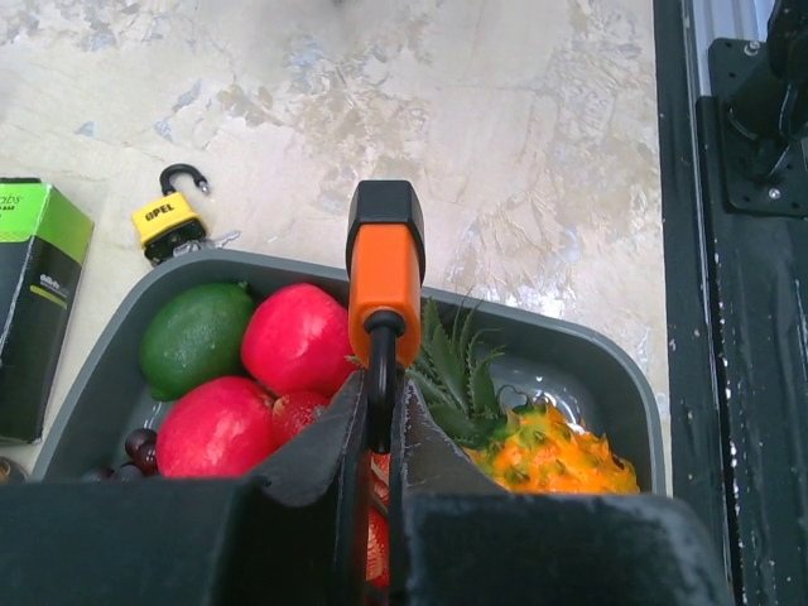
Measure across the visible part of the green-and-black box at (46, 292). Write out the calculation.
Physical size ≈ 16.3 cm
Edges: (46, 184), (46, 407)
Apparent size = 407 − 184 = 223 px
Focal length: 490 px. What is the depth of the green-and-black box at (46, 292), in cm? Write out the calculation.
Depth = focal length × physical size ÷ apparent size = 490 × 16.3 ÷ 223 = 35.8 cm
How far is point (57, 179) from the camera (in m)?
0.424
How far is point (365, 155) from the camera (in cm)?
43.8
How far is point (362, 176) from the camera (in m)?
0.430
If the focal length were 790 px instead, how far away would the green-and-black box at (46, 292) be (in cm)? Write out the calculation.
Depth = focal length × physical size ÷ apparent size = 790 × 16.3 ÷ 223 = 57.7 cm
